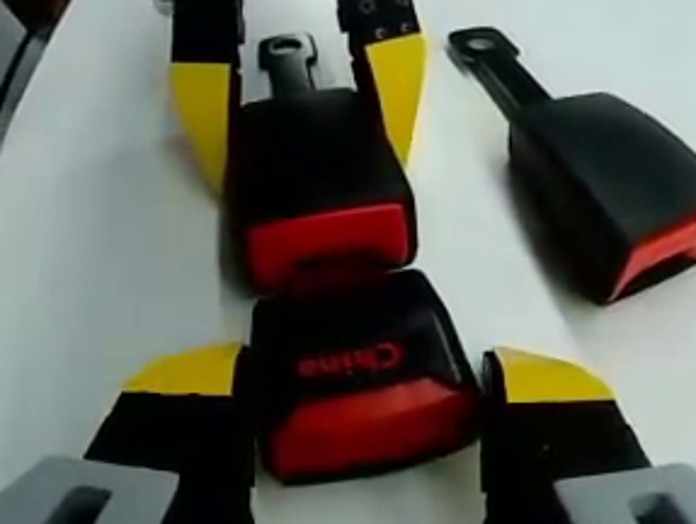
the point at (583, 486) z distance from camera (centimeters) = 7
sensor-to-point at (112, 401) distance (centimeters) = 14
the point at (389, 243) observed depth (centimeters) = 14
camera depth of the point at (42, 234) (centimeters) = 18
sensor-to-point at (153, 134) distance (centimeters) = 22
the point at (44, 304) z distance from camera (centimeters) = 16
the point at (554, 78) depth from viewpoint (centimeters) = 22
